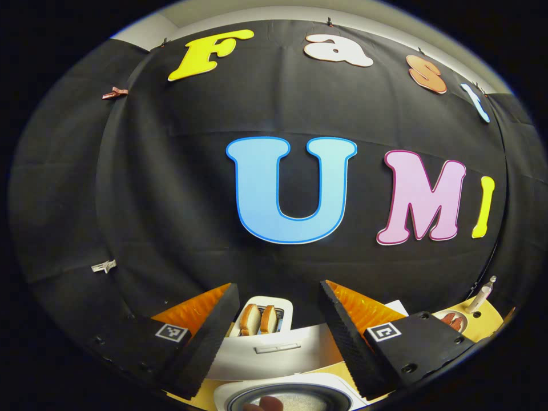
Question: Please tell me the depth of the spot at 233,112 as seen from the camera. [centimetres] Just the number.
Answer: 41

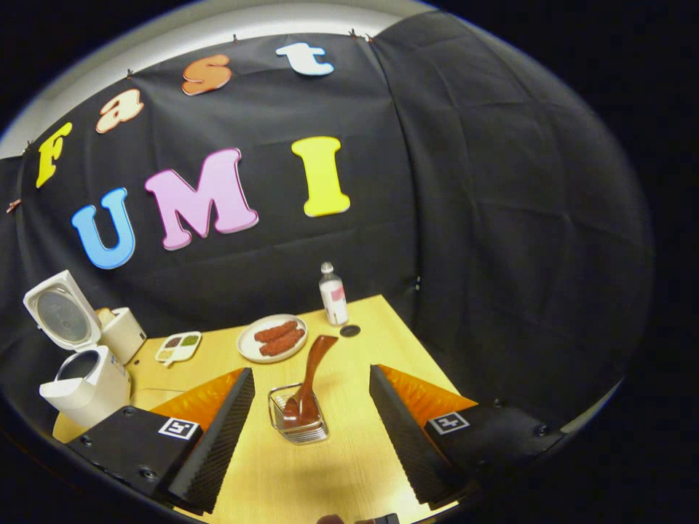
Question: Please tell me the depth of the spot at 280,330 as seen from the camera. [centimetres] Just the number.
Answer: 59

